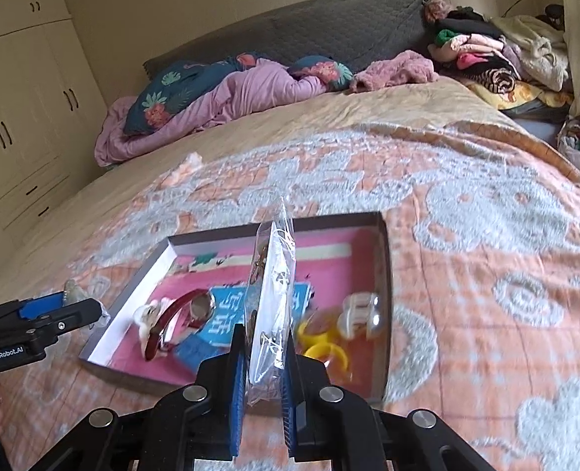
closer to camera (the surface at [77, 80] vs the surface at [282, 465]) ... the surface at [282, 465]
the surface at [38, 148] depth estimate ... 175 centimeters
the surface at [302, 189] distance from viewpoint ... 52 centimeters
Distance (the surface at [323, 392], the surface at [302, 189]) ... 46 centimeters
